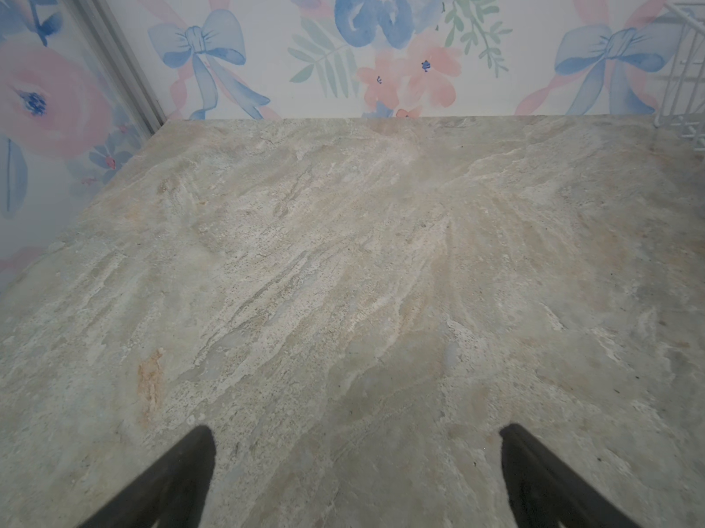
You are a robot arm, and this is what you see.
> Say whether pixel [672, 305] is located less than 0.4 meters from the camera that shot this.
Yes
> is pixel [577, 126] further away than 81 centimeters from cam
No
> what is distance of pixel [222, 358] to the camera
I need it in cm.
About 23.4 centimeters
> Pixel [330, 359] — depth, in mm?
About 227 millimeters
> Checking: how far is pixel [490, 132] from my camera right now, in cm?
About 40.9 centimeters
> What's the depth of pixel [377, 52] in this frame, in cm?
About 41.8 centimeters
